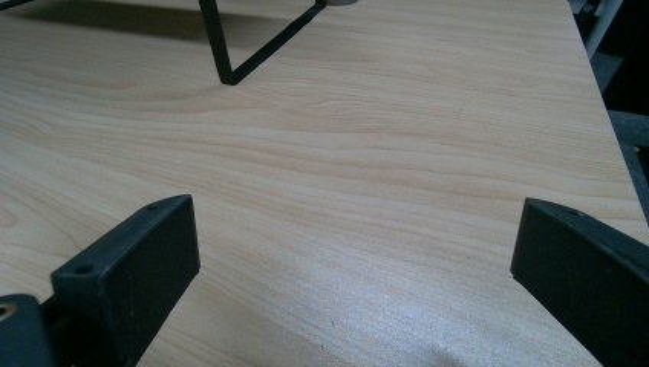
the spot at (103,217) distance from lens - 0.139 m.
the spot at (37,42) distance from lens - 0.287 m.
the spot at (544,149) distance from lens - 0.169 m.
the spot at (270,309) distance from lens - 0.110 m.
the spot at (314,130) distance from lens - 0.182 m.
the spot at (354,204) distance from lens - 0.144 m.
